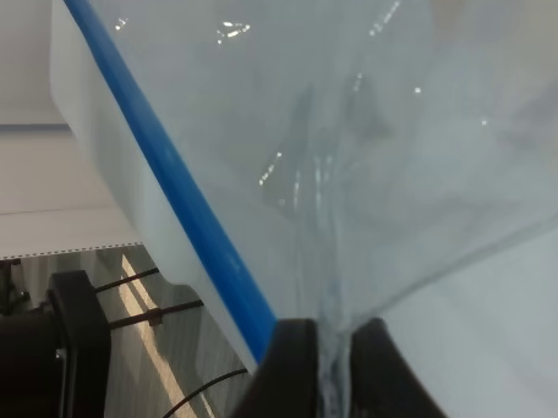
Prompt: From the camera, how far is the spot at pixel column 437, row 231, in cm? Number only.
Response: 27.4

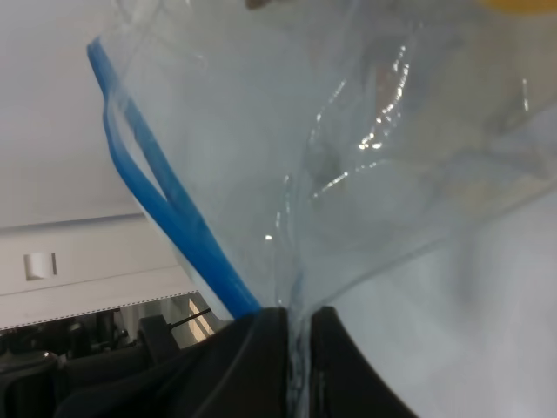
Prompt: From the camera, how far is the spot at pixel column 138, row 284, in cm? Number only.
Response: 155.4

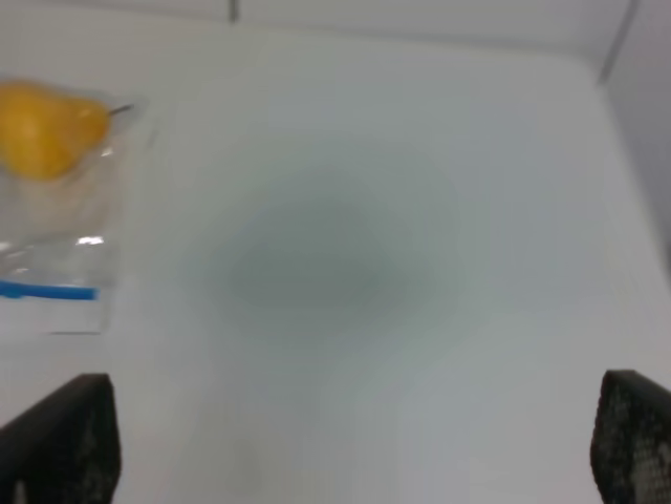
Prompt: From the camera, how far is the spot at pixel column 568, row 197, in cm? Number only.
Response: 54.7

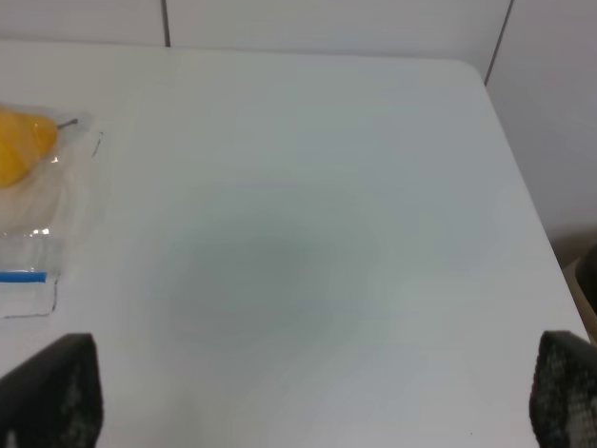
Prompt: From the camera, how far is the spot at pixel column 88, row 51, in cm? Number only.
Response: 66.8

